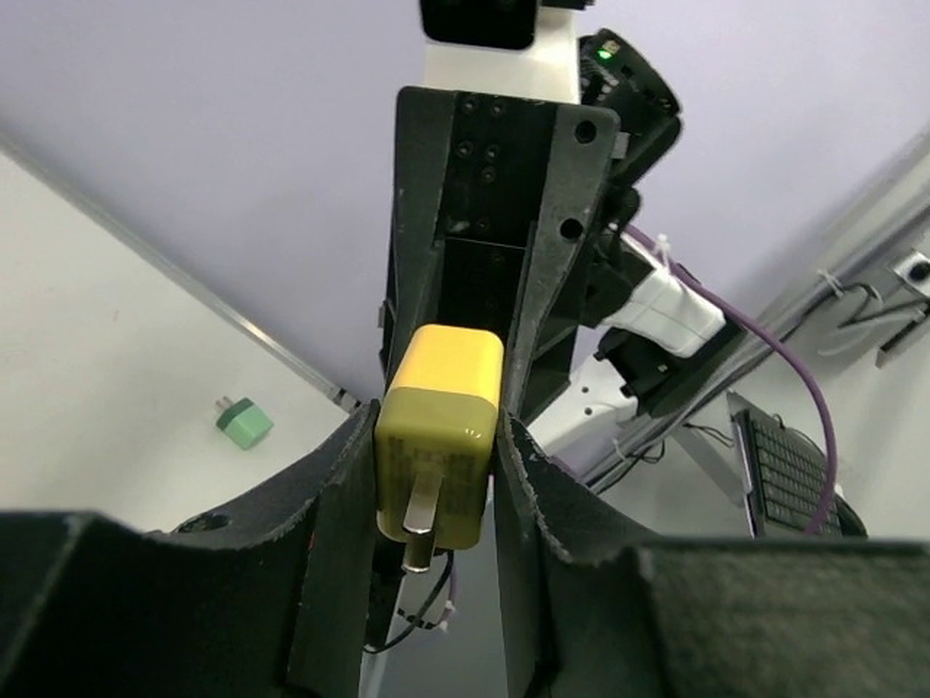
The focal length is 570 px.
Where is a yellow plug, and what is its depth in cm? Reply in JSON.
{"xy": [438, 422], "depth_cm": 12.5}
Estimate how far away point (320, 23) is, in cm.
66.2
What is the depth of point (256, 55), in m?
0.683
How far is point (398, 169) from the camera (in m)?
0.192
